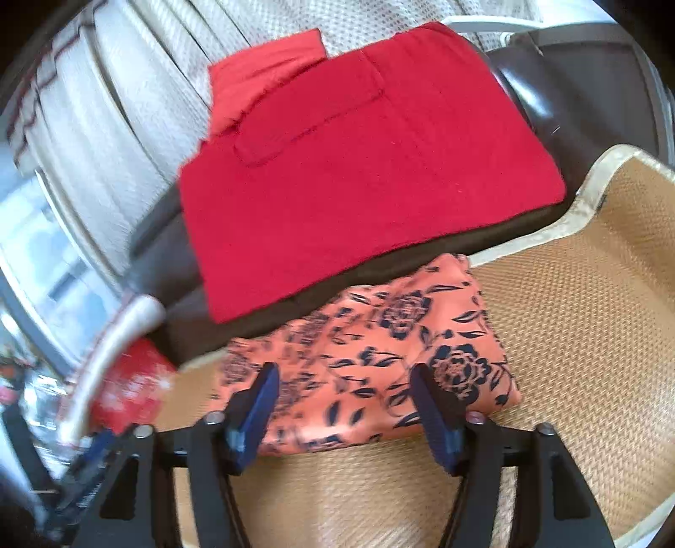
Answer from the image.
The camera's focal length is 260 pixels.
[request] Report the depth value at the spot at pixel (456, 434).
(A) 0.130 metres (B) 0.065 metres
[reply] (B) 0.065 metres
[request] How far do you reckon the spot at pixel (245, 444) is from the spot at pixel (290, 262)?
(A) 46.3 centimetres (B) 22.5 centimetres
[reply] (A) 46.3 centimetres
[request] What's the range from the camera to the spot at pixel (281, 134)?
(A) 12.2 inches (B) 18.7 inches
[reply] (B) 18.7 inches
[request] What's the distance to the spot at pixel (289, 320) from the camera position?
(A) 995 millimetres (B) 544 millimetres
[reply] (B) 544 millimetres
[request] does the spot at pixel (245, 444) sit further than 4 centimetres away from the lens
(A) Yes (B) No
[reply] (A) Yes
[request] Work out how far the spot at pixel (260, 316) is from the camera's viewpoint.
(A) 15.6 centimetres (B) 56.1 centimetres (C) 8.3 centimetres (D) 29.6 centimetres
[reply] (B) 56.1 centimetres
